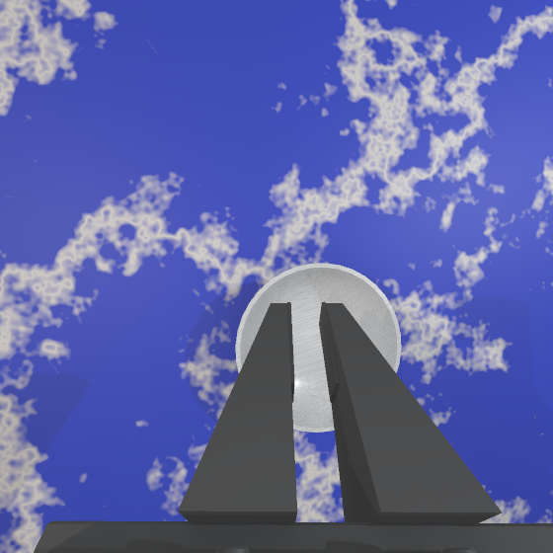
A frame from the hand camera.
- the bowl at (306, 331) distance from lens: 21.9 cm
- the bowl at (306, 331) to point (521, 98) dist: 27.5 cm
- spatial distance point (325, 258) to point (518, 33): 26.0 cm
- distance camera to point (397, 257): 23.1 cm
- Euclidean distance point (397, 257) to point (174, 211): 18.2 cm
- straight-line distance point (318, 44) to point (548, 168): 22.6 cm
